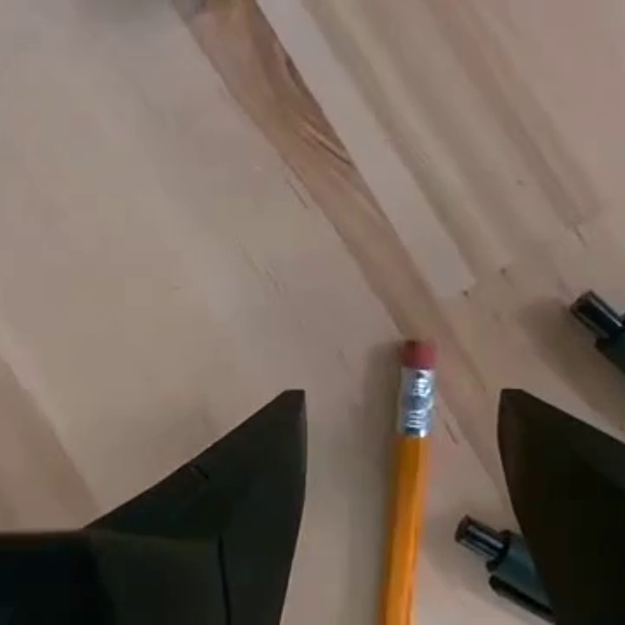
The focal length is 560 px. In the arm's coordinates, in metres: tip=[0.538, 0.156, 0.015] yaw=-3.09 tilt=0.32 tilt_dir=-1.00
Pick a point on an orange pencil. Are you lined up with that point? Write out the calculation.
Orange pencil: pixel (403, 504)
Going straight down, the gripper lands at: (415, 398)
Gap right in the image ~ -0.002 m
Gap up in the image ~ -0.023 m
Image right, in the arm's axes = (cos(yaw), sin(yaw)) = (cos(-3.09), sin(-3.09)) = (-0.999, -0.052)
Image up, in the arm's axes = (-sin(yaw), cos(yaw)) = (0.052, -0.999)
Move = gap right * image right + gap up * image up = -0.002 * (-0.999, -0.052) + (-0.023) * (0.052, -0.999) = (0.001, 0.023) m
Target = tip + move = (0.538, 0.156) + (0.001, 0.023) = (0.539, 0.179) m
Length of the move = sqrt(0.001**2 + 0.023**2) = 0.023 m
Lined up (within 0.02 m)? 0.023 >= 0.02, so no
